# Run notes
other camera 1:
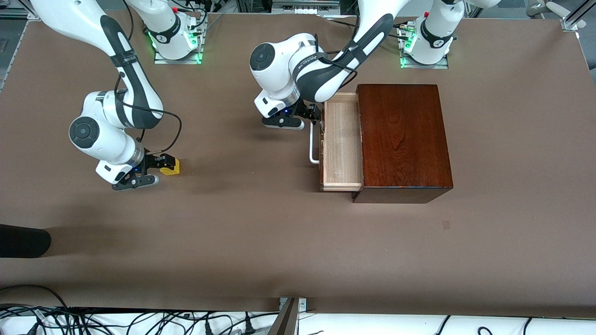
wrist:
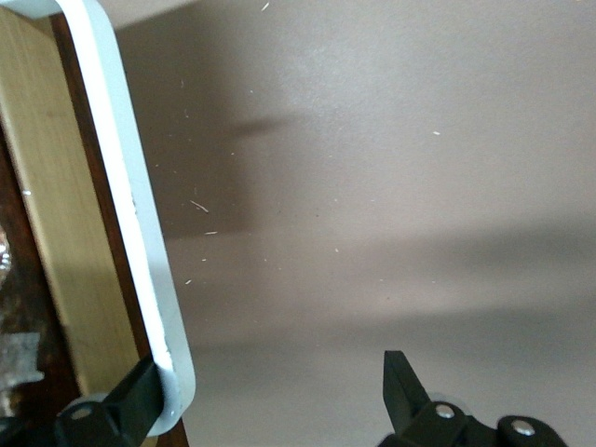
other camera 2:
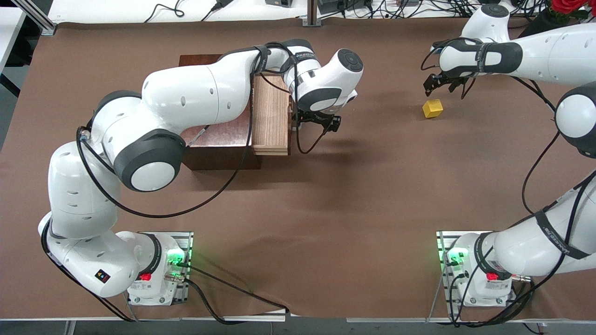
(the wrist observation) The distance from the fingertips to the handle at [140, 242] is 8cm.
